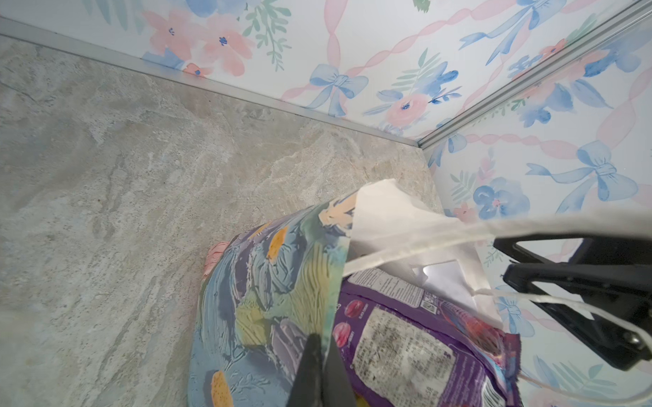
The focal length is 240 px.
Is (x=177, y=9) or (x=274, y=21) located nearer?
(x=177, y=9)

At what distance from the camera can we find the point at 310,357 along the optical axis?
77 mm

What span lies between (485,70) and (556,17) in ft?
0.465

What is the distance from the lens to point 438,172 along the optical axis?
34.69 inches

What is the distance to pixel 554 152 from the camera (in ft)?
2.141

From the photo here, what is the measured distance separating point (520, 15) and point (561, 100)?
0.947 ft

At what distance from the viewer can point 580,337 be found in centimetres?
16.1

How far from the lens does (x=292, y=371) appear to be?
4.14 inches

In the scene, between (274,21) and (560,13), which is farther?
(560,13)

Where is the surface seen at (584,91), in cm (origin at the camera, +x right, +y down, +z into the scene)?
(65.2, -26.4, 61.2)

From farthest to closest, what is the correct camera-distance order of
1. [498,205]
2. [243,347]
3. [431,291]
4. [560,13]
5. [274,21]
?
[498,205] → [560,13] → [274,21] → [431,291] → [243,347]

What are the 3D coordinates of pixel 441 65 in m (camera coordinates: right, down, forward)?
(0.269, -0.300, 0.565)

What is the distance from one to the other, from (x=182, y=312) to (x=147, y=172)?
0.544 ft

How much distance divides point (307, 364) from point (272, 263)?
0.054 m

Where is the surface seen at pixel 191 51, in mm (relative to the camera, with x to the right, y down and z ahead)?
(-207, -218, 369)

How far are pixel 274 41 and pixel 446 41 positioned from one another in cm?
35.9

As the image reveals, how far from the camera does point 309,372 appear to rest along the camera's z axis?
0.231 feet

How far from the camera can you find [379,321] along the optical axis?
165 millimetres

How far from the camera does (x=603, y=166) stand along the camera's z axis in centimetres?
58.9

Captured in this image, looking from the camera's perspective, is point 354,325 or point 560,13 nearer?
point 354,325

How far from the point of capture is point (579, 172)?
61.8 centimetres

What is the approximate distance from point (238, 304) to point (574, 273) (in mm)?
216

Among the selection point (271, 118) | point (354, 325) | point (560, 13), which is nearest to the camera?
point (354, 325)
